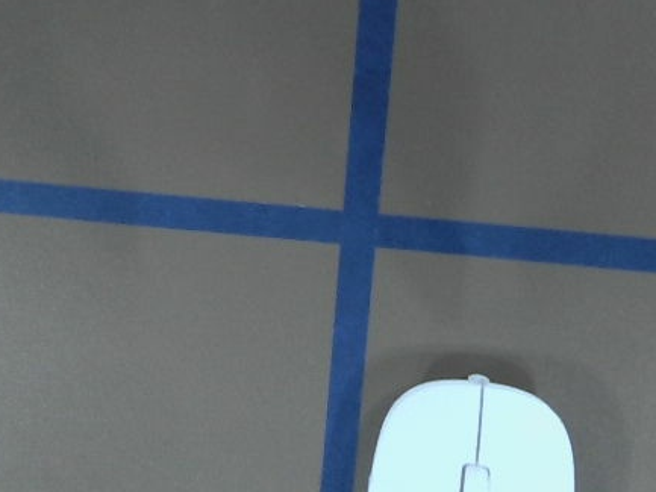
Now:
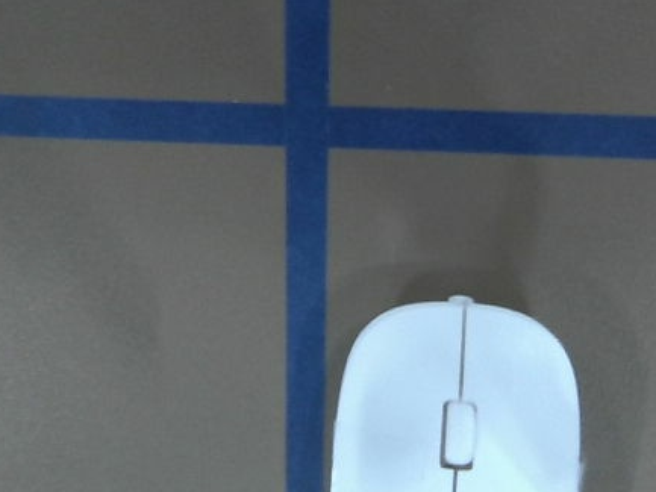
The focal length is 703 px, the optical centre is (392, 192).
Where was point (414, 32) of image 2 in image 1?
[453, 159]
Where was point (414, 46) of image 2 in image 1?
[452, 170]
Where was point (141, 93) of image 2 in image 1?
[224, 194]
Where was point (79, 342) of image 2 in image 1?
[150, 397]
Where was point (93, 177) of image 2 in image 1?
[176, 260]
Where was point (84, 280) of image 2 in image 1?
[159, 345]
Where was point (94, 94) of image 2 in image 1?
[184, 193]
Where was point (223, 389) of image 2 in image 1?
[270, 443]
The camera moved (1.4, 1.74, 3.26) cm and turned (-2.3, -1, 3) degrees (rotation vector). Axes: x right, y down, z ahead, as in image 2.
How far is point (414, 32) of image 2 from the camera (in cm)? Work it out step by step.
Match in image 1: (453, 159)
Lens distortion: small
With the camera's turn undone = (453, 159) rotated by (2.3, 1, -3) degrees = (463, 127)
Disparity in y = 127 - 32 = 95 px
Pixels from centre = 127 - 192 = -65 px
Depth = (focal length × move down - pixels from centre × move ahead) / disparity = (703 × 1.74 - (-65) × 3.26) / 95 = (1223.22 - (-211.9)) / 95 = 1435.12 / 95 = 15.1 cm
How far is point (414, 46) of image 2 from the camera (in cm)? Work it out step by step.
Match in image 1: (452, 170)
Lens distortion: small
With the camera's turn undone = (452, 170) rotated by (2.3, 1, -3) degrees = (463, 138)
Disparity in y = 138 - 46 = 92 px
Pixels from centre = 138 - 192 = -54 px
Depth = (focal length × move down - pixels from centre × move ahead) / disparity = (703 × 1.74 - (-54) × 3.26) / 92 = (1223.22 - (-176.04)) / 92 = 1399.26 / 92 = 15.2 cm
